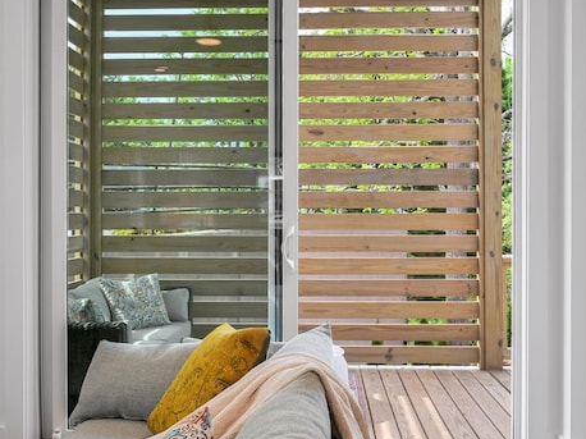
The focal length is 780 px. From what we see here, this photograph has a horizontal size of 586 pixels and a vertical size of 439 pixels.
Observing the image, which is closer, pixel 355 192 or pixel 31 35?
pixel 31 35

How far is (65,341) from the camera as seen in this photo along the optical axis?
3770mm

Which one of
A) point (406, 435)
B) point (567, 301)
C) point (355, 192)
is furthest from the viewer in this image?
point (355, 192)

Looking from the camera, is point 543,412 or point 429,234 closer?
point 543,412

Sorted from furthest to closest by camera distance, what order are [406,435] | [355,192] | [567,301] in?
1. [355,192]
2. [406,435]
3. [567,301]

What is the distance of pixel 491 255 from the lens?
5688 millimetres

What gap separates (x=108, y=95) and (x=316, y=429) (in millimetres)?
2618

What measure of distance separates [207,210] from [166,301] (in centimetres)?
48

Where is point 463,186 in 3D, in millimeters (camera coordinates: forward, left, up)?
(5777, -1249, 242)

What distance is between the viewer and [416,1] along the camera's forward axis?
5.56 m

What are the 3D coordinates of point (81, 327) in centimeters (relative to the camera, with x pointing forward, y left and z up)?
(377, 104, -53)

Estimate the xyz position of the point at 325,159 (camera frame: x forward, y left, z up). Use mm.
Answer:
(5596, -232, 429)

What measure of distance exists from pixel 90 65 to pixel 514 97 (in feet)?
6.71

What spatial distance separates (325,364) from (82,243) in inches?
81.1

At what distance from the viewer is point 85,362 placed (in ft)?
12.3

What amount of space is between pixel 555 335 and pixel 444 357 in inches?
85.3

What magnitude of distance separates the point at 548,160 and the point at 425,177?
2.05m

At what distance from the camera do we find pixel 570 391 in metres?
3.50

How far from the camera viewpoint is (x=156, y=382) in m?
2.70

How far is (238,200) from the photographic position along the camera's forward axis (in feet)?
12.3

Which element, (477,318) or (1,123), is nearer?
(1,123)

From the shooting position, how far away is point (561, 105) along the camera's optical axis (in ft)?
11.8

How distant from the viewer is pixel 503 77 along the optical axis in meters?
6.18
